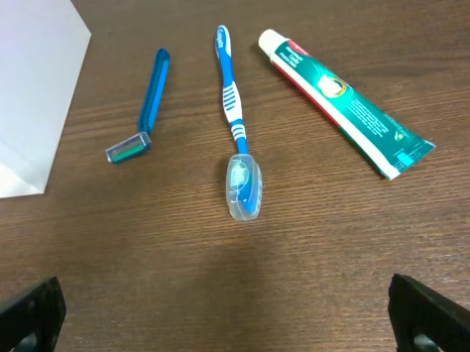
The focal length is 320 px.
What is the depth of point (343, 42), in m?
0.258
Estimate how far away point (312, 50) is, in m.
0.260
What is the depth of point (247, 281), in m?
0.180
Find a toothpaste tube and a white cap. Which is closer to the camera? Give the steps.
Toothpaste tube: pixel (394, 148), depth ≈ 19.1 cm
White cap: pixel (271, 40), depth ≈ 24.3 cm
Depths: 19.1 < 24.3
Closer to the camera: toothpaste tube
